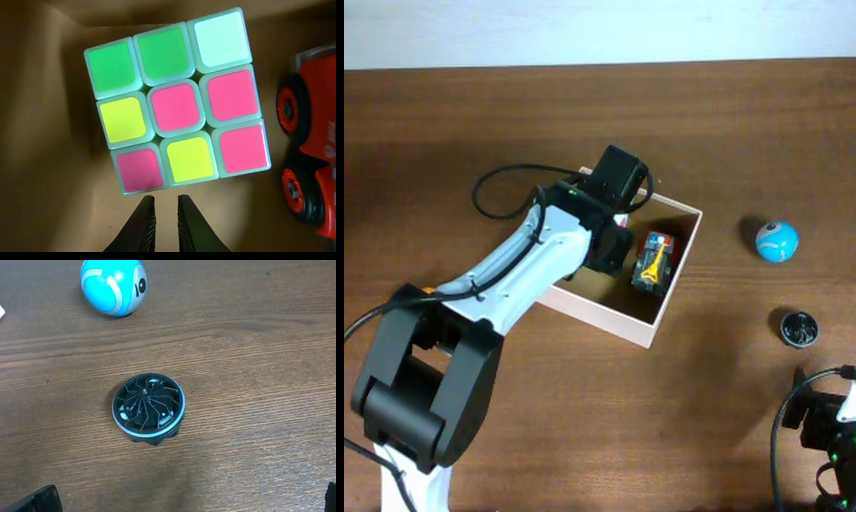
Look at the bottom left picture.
I'd like the distance from the camera to the black finned disc at pixel (x=149, y=409). Measure in mm. Use a full sentence.
Answer: The black finned disc at pixel (x=149, y=409) lies at roughly 184mm from the camera.
Find the real distance, not the image one, between the black finned disc at pixel (x=149, y=409) and the ball at pixel (x=113, y=287). Measure in mm. Use a full sentence.
Answer: The distance of the black finned disc at pixel (x=149, y=409) from the ball at pixel (x=113, y=287) is about 116mm.
Judging by the image, how wide do you think the black finned disc at pixel (x=149, y=409) is in mm? Use a full sentence.
Answer: Side to side, the width of the black finned disc at pixel (x=149, y=409) is about 53mm.
What's the camera depth reading for the ball at pixel (x=113, y=287) in mm? Use a full sentence.
Answer: The camera depth at the ball at pixel (x=113, y=287) is 222mm.
